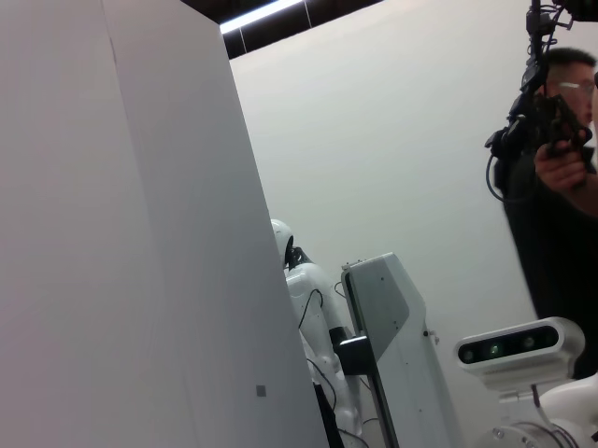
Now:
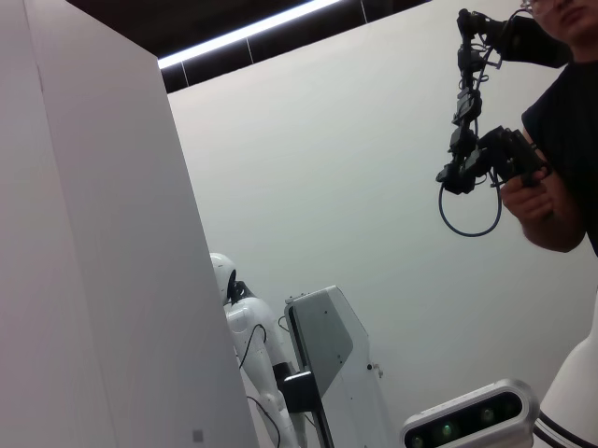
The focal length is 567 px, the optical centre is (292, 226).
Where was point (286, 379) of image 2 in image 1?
[342, 343]
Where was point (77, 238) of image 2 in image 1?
[149, 203]
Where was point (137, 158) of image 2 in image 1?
[202, 126]
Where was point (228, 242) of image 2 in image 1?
[285, 208]
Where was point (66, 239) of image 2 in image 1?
[140, 204]
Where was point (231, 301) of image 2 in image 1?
[288, 267]
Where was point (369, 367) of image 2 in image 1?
[425, 333]
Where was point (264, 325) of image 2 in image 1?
[321, 290]
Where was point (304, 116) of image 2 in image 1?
[362, 81]
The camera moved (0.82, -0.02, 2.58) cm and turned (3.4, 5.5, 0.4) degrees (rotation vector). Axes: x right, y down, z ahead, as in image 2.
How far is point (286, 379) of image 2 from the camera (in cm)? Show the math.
Match in image 1: (342, 343)
Lens distortion: small
Without the rotation = (342, 343) rotated by (-3.4, -5.5, -0.4) degrees = (289, 378)
Parallax in x = 289 - 286 = 3 px, too small to triangulate
Depth by eye: about 225.1 cm
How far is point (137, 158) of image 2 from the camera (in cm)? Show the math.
Match in image 1: (202, 126)
Lens distortion: small
Without the rotation = (202, 126) rotated by (-3.4, -5.5, -0.4) degrees = (146, 160)
Parallax in x = 146 - 137 = 9 px, too small to triangulate
Depth by eye: about 113.9 cm
